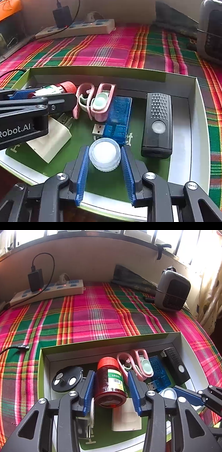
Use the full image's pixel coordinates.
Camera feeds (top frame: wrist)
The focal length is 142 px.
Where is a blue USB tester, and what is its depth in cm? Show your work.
Location: (116, 120)
Endpoints: (108, 117), (129, 122)
Apparent span = √((129 − 108)² + (122 − 117)²) = 22 px
Physical span ≈ 2.1 cm
Distance = focal length × physical span / apparent span = 142 × 2.1 / 22 = 13.6 cm
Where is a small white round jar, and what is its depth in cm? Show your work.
Location: (105, 155)
Endpoints: (104, 137), (104, 172)
Apparent span = 172 − 137 = 35 px
Physical span ≈ 3.0 cm
Distance = focal length × physical span / apparent span = 142 × 3.0 / 35 = 12.2 cm
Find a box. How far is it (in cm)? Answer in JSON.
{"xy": [198, 120], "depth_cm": 11.6}
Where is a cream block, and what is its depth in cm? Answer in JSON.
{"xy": [52, 141], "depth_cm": 12.8}
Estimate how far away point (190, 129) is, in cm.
13.5
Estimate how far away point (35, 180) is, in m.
0.122
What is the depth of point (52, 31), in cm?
36.5
